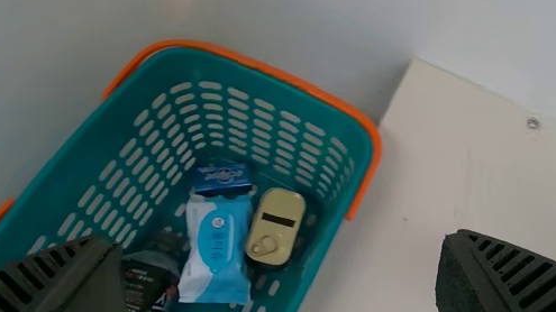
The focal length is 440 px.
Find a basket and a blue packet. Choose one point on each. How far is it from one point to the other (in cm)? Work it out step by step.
Basket: pixel (189, 103), depth ≈ 53.2 cm
Blue packet: pixel (213, 277), depth ≈ 51.2 cm
Offset across the image ≈ 21.1 cm
Depth offset = 53.2 − 51.2 = 2.0 cm
Straight-line distance = √(offset across the image² + depth offset²) = √(21.1² + 2.0²) = 21.2 cm
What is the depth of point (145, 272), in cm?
49.1
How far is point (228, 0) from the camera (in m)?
0.621
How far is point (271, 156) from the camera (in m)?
0.592
